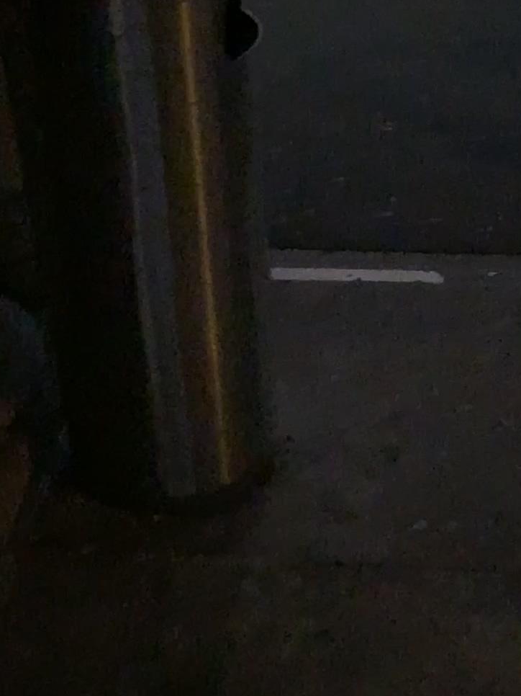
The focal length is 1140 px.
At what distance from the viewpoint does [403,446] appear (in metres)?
2.10

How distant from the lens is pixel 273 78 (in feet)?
12.9

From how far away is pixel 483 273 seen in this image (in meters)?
2.60

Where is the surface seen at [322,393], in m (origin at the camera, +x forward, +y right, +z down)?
(2.25, 0.12, 0.09)

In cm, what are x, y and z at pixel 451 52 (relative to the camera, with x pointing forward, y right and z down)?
(415, 70, -108)

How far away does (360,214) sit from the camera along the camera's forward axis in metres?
3.16

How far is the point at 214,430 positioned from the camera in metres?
1.91

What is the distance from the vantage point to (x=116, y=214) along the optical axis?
1649 millimetres

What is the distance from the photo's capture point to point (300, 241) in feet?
9.92

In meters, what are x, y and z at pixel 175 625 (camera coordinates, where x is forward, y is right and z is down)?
(1.79, -0.13, 0.43)

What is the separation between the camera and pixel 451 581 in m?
1.83

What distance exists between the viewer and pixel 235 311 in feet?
5.97
